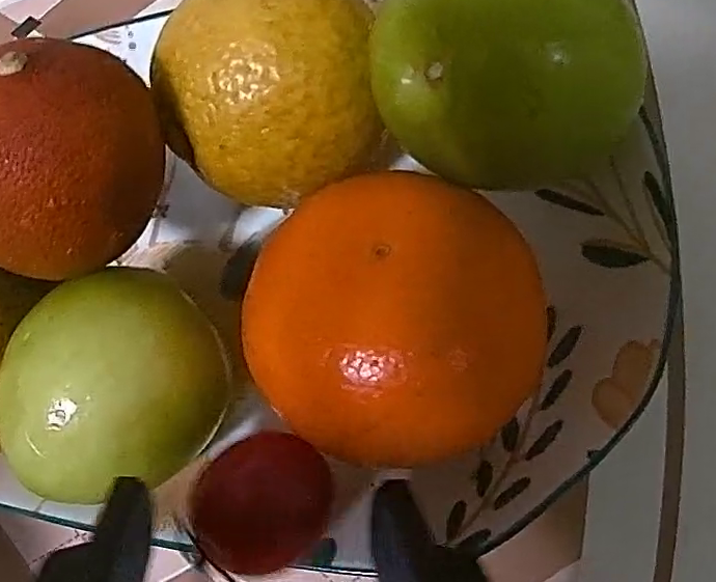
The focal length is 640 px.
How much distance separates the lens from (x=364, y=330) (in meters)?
0.11

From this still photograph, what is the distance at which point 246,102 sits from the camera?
5.11 inches

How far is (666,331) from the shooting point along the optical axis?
0.12 m

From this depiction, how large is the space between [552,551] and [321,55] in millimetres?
125

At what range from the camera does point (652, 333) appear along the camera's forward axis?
0.13 meters

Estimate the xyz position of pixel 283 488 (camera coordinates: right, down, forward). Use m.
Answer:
(-0.014, 0.039, 0.125)

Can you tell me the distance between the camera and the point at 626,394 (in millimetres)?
124

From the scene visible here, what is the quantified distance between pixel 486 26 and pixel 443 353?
0.06 metres

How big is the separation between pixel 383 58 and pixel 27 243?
78 mm

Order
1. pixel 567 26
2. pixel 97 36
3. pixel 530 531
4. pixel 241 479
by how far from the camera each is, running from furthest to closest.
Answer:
pixel 97 36
pixel 530 531
pixel 241 479
pixel 567 26

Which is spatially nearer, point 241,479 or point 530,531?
point 241,479

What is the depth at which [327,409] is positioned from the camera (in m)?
0.12

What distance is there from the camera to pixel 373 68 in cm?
12.3

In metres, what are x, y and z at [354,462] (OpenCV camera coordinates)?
(0.000, 0.034, 0.125)

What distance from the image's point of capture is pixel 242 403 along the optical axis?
0.16m

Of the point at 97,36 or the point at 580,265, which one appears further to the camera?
the point at 97,36

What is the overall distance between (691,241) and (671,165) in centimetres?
2.2

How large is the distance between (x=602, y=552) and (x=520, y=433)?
40mm

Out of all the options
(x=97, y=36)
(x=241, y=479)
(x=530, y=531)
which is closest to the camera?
(x=241, y=479)

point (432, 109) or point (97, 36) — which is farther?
point (97, 36)

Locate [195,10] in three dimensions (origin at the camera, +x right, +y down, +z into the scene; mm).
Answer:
(-34, -63, 131)

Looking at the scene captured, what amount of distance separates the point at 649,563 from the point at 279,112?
135 millimetres

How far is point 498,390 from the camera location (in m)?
0.12
